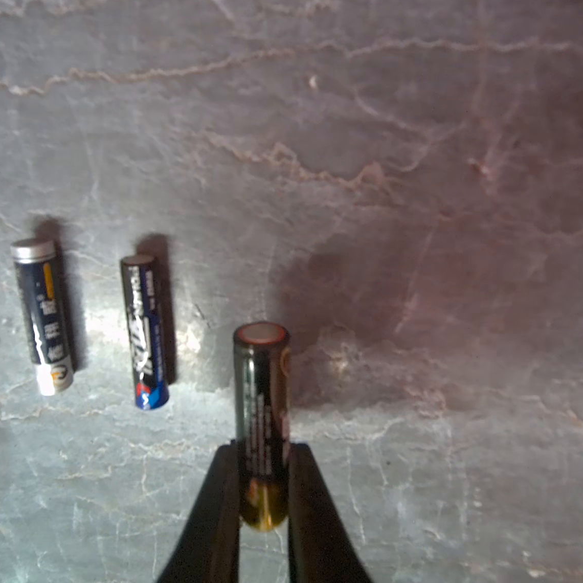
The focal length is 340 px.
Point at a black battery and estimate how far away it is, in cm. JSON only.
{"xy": [262, 351], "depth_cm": 7.7}
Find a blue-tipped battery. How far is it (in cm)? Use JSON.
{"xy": [142, 307], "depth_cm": 9.1}
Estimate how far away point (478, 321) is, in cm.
9.8
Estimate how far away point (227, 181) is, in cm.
9.0
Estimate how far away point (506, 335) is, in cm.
9.9
